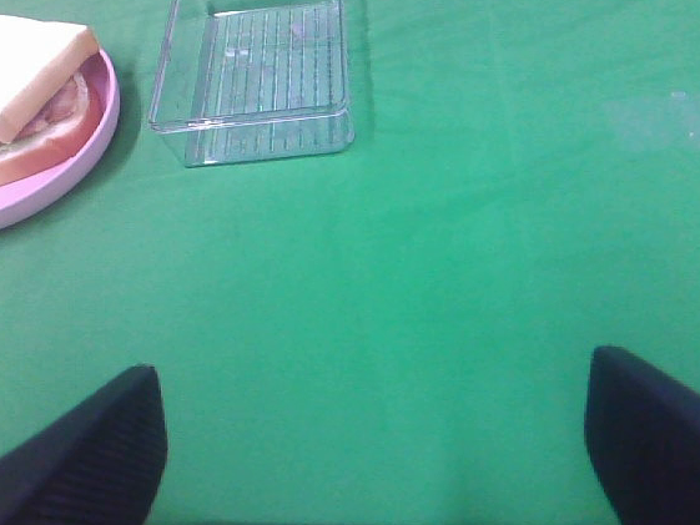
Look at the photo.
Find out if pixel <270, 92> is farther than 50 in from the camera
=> no
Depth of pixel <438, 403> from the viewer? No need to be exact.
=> approximately 34 cm
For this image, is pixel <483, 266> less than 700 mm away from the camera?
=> yes
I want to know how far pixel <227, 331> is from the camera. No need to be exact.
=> approximately 37 cm
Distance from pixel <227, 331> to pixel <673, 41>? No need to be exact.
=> approximately 38 cm
